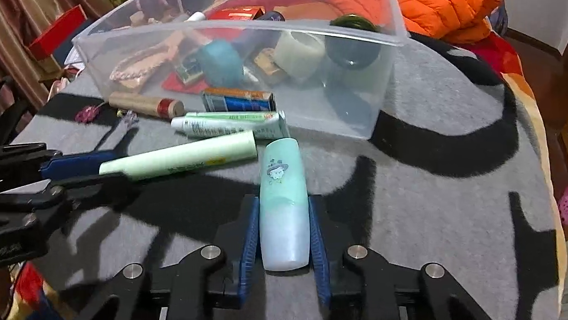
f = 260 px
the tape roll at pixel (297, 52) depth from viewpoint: 12 cm
